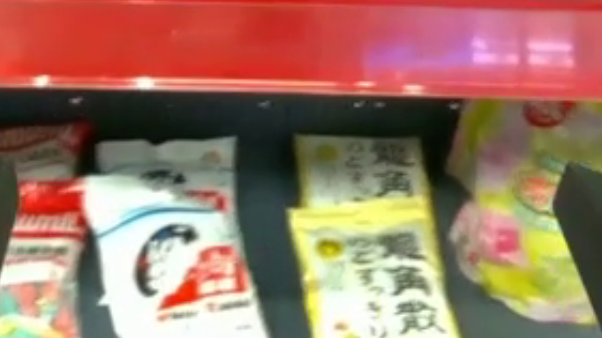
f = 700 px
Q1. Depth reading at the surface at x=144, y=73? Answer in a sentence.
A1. From the viewpoint of this photo, the surface at x=144, y=73 is 24.2cm away.

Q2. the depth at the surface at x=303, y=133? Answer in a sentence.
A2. The camera sees the surface at x=303, y=133 at a depth of 63.7cm.

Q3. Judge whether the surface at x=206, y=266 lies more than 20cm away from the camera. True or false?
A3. true

